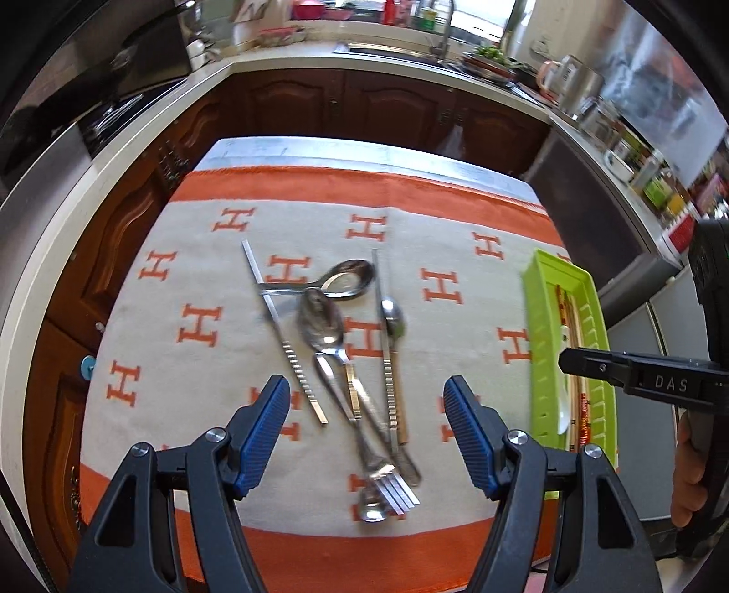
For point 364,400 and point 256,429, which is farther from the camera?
point 364,400

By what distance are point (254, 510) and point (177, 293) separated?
0.772 feet

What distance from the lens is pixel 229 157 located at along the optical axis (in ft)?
1.312

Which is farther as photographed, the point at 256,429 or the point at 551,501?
the point at 551,501

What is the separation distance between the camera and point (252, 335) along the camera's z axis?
255 mm

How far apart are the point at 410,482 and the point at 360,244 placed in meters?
0.260

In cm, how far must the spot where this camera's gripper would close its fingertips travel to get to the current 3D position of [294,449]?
13.0

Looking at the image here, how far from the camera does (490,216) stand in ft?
1.307

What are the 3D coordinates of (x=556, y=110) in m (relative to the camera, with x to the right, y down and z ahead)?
(0.761, -0.783, 0.690)

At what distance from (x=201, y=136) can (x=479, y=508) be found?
88.8 centimetres

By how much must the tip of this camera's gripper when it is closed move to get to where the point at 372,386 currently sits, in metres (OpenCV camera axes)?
(0.009, 0.035, 0.118)

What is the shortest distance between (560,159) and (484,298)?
2.622ft

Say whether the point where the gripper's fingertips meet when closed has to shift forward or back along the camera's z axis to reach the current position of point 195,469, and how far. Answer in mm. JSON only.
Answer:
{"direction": "back", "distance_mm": 72}

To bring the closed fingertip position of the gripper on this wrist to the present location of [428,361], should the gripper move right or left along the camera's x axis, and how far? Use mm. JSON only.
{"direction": "right", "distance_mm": 64}

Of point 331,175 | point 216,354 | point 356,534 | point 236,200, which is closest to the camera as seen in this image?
point 356,534

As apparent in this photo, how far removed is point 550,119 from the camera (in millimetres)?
647

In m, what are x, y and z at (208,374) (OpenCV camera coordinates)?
(-0.145, 0.060, 0.230)

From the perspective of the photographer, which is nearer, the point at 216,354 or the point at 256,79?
the point at 216,354

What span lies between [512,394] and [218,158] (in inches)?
22.25

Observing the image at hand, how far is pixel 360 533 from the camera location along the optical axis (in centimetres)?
18.0

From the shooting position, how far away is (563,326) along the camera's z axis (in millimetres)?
308

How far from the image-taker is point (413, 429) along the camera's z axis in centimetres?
23.4

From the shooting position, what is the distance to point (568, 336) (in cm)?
29.9

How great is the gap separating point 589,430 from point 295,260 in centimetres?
41.4

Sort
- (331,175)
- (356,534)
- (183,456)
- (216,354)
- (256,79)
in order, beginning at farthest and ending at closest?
(256,79) → (331,175) → (216,354) → (356,534) → (183,456)

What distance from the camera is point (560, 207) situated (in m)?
0.715

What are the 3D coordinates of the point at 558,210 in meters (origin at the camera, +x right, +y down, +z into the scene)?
(0.649, -0.327, 0.723)
